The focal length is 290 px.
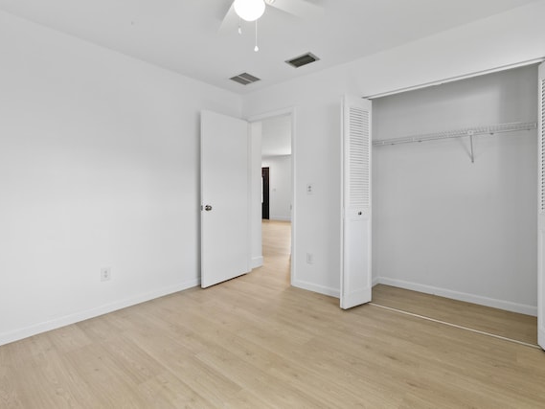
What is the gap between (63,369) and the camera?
1969mm

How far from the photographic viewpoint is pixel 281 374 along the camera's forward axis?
1892mm

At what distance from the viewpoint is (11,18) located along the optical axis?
229 centimetres

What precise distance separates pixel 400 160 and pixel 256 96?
2.06 metres

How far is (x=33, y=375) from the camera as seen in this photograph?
74.9 inches

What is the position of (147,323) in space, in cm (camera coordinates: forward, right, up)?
(262, -110, -105)

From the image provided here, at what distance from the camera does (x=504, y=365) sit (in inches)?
76.3

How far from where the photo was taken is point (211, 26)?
243 centimetres

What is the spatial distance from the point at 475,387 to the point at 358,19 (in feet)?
8.86

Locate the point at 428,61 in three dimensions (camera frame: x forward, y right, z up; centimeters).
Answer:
(265, 142, 130)

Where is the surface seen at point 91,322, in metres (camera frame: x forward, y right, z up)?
(2.65, -1.62, -1.05)

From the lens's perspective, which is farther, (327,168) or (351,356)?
(327,168)

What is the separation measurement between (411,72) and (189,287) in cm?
333

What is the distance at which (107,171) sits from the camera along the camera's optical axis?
2.84m

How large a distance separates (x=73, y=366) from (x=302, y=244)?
2.39m

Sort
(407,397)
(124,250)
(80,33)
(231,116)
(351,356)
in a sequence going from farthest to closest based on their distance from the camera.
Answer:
(231,116) > (124,250) > (80,33) > (351,356) > (407,397)

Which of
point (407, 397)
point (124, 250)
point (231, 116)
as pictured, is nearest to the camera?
point (407, 397)

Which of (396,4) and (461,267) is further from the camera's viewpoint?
(461,267)

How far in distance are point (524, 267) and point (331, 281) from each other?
1.82m

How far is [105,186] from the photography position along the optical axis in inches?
112

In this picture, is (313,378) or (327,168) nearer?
(313,378)

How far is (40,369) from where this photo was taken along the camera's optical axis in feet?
6.47

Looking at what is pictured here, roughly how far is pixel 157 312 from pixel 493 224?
11.2 feet
